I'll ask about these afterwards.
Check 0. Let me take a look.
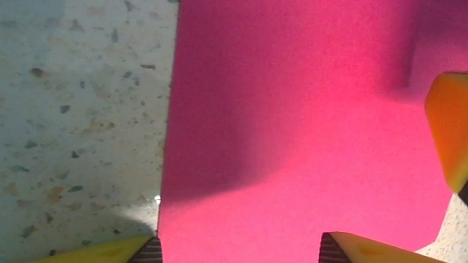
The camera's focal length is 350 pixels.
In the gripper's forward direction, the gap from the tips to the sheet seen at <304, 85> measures 3.1 cm.
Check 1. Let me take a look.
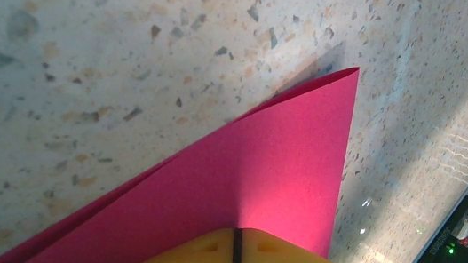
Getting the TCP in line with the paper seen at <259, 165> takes 0.6 cm right and 2.3 cm up.
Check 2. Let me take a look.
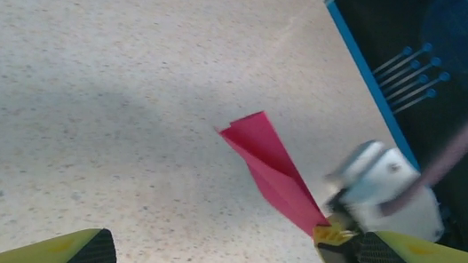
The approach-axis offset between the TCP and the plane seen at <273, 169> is 18.5 cm.
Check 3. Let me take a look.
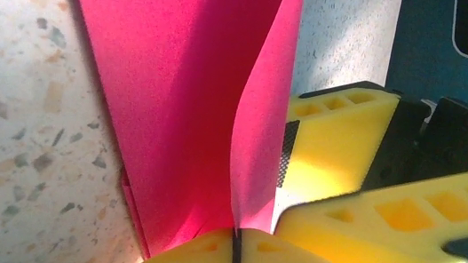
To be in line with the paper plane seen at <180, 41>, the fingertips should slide 1.4 cm left.
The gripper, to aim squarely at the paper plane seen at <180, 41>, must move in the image up.
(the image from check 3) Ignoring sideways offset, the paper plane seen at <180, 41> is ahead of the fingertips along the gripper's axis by 1.2 cm.
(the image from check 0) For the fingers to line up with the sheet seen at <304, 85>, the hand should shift 2.0 cm right.
